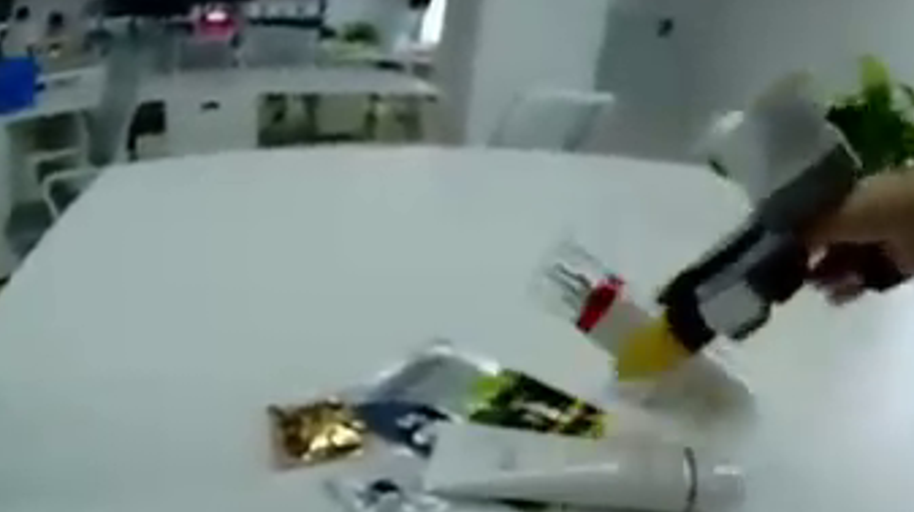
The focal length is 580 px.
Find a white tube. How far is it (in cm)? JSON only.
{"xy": [478, 461], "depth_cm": 33.3}
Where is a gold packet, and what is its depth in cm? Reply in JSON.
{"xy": [321, 429], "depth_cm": 34.7}
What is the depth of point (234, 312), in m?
0.456
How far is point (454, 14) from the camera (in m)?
2.630
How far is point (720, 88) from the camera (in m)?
2.777
